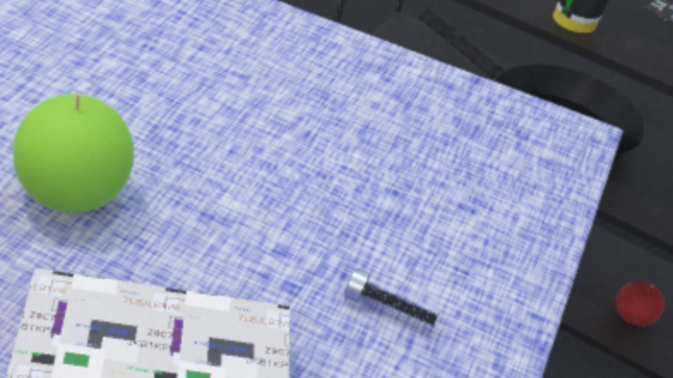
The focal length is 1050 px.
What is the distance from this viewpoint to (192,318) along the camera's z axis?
1.821 ft

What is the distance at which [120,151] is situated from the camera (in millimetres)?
606

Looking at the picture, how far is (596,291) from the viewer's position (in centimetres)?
181.1

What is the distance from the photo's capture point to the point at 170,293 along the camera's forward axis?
565 millimetres

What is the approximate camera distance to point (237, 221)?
66.1 centimetres

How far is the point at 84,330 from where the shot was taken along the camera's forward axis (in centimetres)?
53.1

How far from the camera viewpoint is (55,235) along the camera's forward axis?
615mm

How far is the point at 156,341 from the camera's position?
0.537 m
